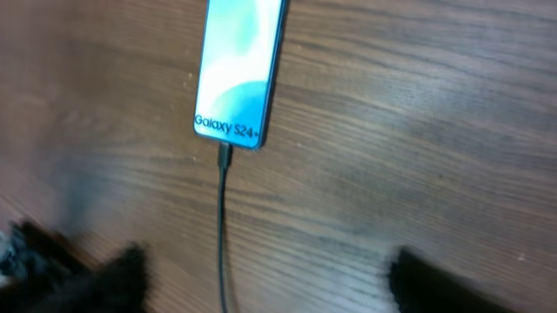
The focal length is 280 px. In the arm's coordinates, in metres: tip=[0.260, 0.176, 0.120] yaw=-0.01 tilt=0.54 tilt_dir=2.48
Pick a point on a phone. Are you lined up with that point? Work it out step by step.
Phone: pixel (244, 22)
Where the gripper would land: (351, 184)
Offset right in the picture ≈ -0.088 m
Offset up in the picture ≈ 0.128 m
Picture right, in the arm's axes = (cos(yaw), sin(yaw)) = (cos(-0.01), sin(-0.01)) = (1.000, -0.010)
Picture up, in the arm's axes = (-sin(yaw), cos(yaw)) = (0.010, 1.000)
Move = offset right × picture right + offset up × picture up = -0.088 × (1.000, -0.010) + 0.128 × (0.010, 1.000) = (-0.087, 0.129) m
Target = tip + move = (0.260, 0.176) + (-0.087, 0.129) = (0.173, 0.305) m
Distance to move = √((-0.087)² + 0.129²) = 0.156 m
Lined up (within 0.02 m)? 0.156 ≥ 0.02, so no
